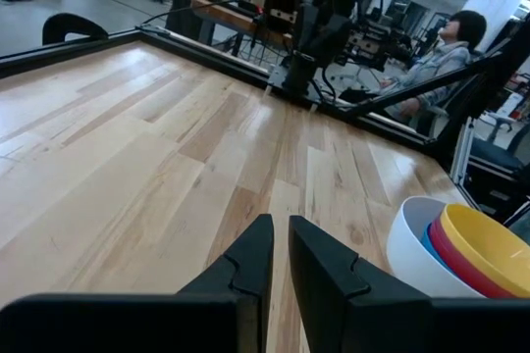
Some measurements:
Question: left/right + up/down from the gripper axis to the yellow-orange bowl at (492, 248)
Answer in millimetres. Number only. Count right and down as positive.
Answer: 254, 135

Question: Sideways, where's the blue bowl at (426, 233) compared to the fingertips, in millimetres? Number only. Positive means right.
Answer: 172

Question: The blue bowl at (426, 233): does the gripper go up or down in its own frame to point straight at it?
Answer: down

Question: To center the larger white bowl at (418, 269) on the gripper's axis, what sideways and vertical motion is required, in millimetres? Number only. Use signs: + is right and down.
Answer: 139, 119

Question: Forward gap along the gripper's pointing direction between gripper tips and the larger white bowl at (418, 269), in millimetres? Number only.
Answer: 146

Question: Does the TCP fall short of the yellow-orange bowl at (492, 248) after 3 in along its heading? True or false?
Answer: True

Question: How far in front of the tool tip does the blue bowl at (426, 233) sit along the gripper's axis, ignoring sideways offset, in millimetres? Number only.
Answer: 199

